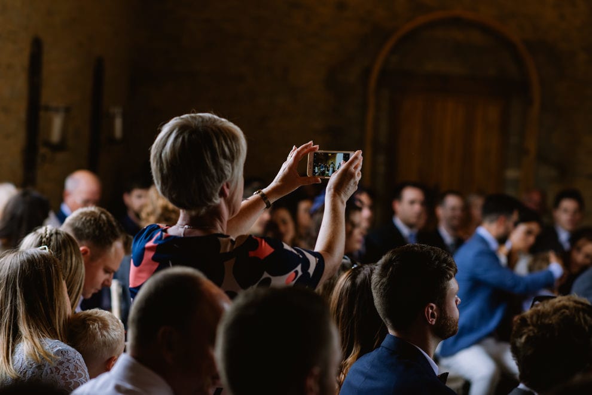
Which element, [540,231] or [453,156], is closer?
[540,231]

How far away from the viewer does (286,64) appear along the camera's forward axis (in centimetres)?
898

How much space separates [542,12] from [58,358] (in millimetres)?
8731

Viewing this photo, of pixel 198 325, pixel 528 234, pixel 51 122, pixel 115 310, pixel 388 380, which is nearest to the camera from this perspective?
pixel 198 325

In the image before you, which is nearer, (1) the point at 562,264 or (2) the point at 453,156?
(1) the point at 562,264

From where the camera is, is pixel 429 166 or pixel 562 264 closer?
pixel 562 264

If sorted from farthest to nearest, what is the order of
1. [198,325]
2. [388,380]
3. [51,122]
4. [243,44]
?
[243,44] > [51,122] > [388,380] > [198,325]

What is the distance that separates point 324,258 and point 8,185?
3.62 m

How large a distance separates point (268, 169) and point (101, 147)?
2.15 metres

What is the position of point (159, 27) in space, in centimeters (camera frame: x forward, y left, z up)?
(880, 171, 214)

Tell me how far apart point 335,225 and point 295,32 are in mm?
7508

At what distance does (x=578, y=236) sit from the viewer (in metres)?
5.36

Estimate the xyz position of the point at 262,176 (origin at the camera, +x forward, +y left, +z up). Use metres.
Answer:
(8.87, 0.43, 0.26)

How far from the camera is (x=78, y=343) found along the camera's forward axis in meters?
2.15

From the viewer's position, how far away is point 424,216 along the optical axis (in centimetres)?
628

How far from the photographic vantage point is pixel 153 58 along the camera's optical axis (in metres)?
8.80

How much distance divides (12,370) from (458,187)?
26.2 feet

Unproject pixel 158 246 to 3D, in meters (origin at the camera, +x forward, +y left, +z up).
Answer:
(1.68, 0.33, -0.12)

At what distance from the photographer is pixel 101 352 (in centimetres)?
218

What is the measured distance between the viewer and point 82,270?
8.20 feet

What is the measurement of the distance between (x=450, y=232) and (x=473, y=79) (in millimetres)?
3310

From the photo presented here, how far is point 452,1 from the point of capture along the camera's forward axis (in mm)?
9070

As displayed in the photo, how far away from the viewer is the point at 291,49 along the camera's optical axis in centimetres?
897
